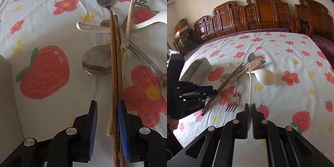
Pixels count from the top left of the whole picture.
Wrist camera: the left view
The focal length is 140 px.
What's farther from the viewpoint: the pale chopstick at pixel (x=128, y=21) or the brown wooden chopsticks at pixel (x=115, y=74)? The pale chopstick.
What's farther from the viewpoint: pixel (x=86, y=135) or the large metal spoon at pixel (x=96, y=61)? The large metal spoon at pixel (x=96, y=61).
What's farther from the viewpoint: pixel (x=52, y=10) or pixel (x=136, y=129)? Pixel (x=52, y=10).
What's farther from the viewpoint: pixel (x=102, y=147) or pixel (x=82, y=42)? Pixel (x=82, y=42).
